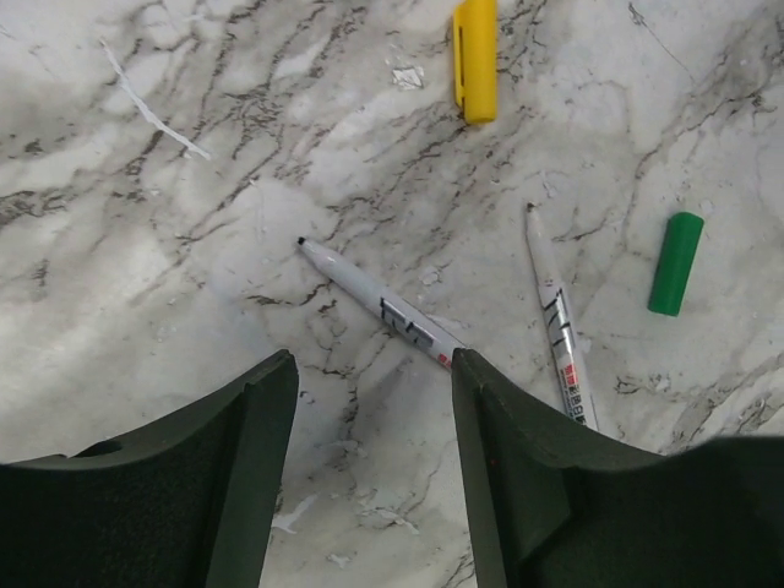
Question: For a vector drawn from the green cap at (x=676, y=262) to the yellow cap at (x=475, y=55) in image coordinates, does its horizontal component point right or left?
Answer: left

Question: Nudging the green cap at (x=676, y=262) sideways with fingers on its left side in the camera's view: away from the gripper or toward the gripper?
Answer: away from the gripper

